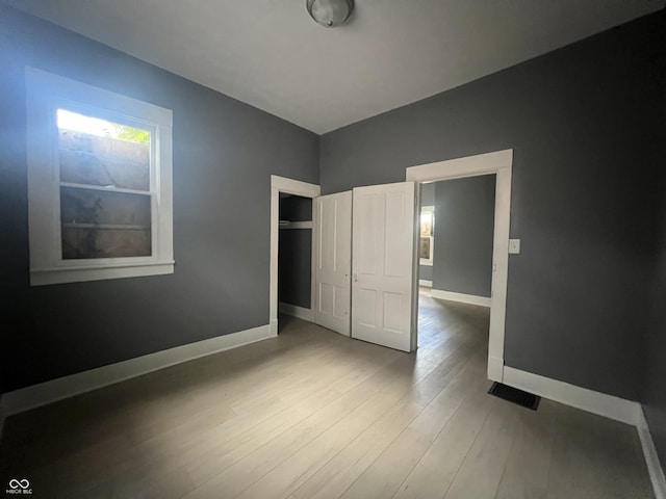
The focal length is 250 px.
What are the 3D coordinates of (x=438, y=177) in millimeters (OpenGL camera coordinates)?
(1215, 832, -2879)

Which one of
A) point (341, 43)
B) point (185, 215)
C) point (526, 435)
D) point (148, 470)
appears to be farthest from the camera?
point (185, 215)

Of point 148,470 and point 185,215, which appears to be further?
point 185,215

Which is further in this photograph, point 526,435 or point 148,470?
point 526,435

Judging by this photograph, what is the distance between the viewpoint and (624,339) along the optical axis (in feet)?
6.31

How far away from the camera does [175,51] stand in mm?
2258

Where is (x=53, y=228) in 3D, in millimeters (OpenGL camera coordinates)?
(-2237, 171, -2004)

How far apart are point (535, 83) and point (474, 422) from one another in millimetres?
2926

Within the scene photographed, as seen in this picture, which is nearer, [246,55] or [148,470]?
[148,470]

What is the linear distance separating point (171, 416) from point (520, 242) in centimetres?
329

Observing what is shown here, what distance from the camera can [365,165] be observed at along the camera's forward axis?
3531 millimetres

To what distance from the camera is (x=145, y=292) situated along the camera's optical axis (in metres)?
2.44

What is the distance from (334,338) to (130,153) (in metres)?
3.12

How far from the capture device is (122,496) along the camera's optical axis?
1281 mm

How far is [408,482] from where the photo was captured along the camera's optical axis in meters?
1.39

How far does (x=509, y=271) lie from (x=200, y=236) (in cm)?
322

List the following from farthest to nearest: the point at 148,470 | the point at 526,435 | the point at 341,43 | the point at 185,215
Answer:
the point at 185,215
the point at 341,43
the point at 526,435
the point at 148,470

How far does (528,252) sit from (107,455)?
3502 millimetres

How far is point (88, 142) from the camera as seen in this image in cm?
221

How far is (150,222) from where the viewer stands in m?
2.51

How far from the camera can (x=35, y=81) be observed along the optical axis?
1.91m

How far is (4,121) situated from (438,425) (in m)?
3.85

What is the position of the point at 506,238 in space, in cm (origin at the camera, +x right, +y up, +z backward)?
(167, 11, -241)
